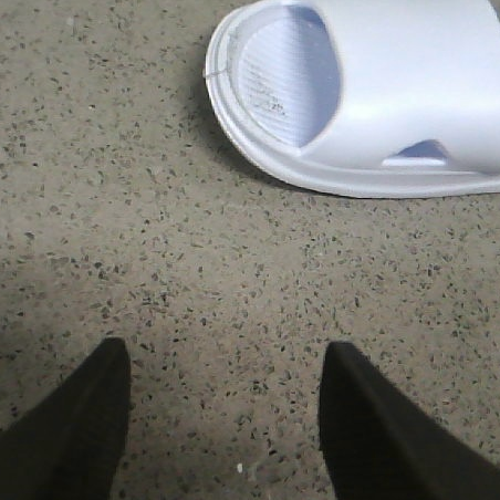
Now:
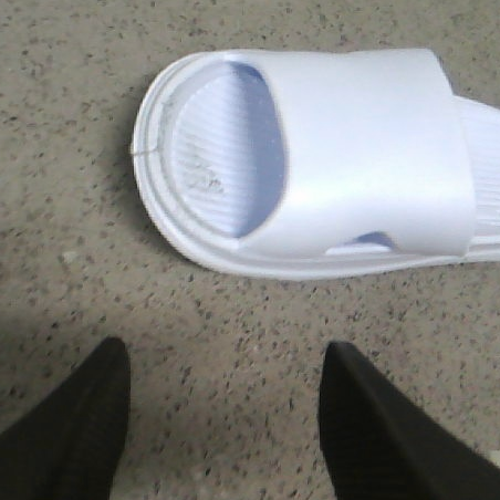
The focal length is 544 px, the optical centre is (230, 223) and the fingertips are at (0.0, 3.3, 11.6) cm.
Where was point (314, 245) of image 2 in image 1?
[370, 152]
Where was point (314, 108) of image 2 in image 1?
[366, 36]
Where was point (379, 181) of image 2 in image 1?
[429, 92]
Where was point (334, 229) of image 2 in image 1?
[388, 136]
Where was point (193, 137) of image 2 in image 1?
[257, 68]
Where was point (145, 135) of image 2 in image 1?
[215, 59]
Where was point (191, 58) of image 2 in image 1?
[253, 4]
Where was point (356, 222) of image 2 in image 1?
[408, 130]
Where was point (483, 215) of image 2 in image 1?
out of view
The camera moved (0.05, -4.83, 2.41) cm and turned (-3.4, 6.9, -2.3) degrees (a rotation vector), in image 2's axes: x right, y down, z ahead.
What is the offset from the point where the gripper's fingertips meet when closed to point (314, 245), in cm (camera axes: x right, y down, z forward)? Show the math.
Match in image 1: (370, 152)
Lens distortion: small
Without the rotation = (370, 152) rotated by (3.4, -6.9, 2.3) degrees = (306, 125)
Shift in y = 125 - 245 = -120 px
Pixels from centre = 125 - 223 = -98 px
Depth = (focal length · move down - pixels from centre · move ahead) / shift = (544 · (-4.83) - (-98) · 2.41) / (-120) = (-2627.52 - (-236.18)) / (-120) = -2391.34 / (-120) = 19.9 cm
Right of the camera = (x - centre x) · depth / focal length = (314 - 230) · 19.9 / 544 = 3.1 cm
Down from the camera = (y - centre y) · depth / focal length = (245 - 223) · 19.9 / 544 = 0.8 cm
From the fingertips = (right, down, depth) - fingertips = (3.1, 0.8, 19.9) - (0.0, 3.3, 11.6) = (3.1, -2.5, 8.3) cm
Between the fingers? no
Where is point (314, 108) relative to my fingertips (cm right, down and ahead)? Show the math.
Match in image 1: (366, 36)
Lens distortion: small
Without the rotation = (366, 36) rotated by (3.4, -6.9, 2.3) degrees = (308, 8)
Shift in y = 8 - 108 = -100 px
Pixels from centre = 8 - 223 = -215 px
Depth = (focal length · move down - pixels from centre · move ahead) / shift = (544 · (-4.83) - (-215) · 2.41) / (-100) = (-2627.52 - (-518.15)) / (-100) = -2109.37 / (-100) = 21.1 cm
Right of the camera = (x - centre x) · depth / focal length = (314 - 230) · 21.1 / 544 = 3.3 cm
Down from the camera = (y - centre y) · depth / focal length = (108 - 223) · 21.1 / 544 = -4.5 cm
From the fingertips = (right, down, depth) - fingertips = (3.3, -4.5, 21.1) - (0.0, 3.3, 11.6) = (3.3, -7.8, 9.5) cm
Between the fingers? no
